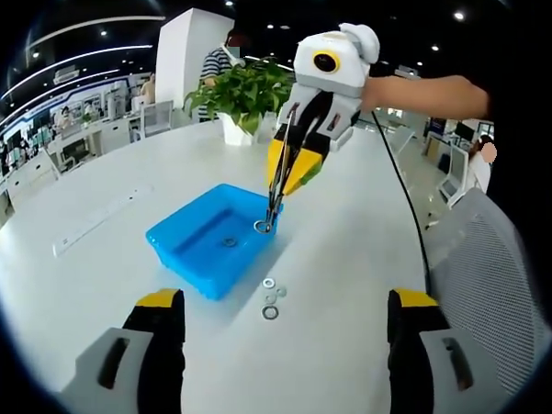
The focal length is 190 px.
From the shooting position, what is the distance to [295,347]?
16.0cm

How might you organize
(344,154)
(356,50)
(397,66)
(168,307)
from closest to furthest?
(168,307) → (356,50) → (344,154) → (397,66)

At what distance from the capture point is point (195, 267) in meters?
0.235

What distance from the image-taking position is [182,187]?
41.0cm

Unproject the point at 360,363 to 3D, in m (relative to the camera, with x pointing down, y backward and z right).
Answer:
(0.165, -0.138, 0.085)

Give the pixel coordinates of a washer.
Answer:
(263, 227)

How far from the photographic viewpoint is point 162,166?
0.508 metres

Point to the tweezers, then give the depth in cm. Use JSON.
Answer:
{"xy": [279, 182], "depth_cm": 18.2}

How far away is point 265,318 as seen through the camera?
0.188 m

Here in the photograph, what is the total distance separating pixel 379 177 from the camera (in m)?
0.560

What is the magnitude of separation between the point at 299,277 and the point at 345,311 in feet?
0.246

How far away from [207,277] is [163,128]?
251.5 cm

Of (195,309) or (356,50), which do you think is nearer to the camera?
(356,50)

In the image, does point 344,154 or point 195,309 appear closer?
point 195,309

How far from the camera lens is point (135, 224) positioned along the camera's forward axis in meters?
0.290

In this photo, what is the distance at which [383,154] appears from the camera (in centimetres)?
82.8

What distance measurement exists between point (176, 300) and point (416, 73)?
6295mm

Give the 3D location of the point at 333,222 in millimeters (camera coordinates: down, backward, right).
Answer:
(29, -344, 106)

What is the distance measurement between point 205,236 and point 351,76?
286mm
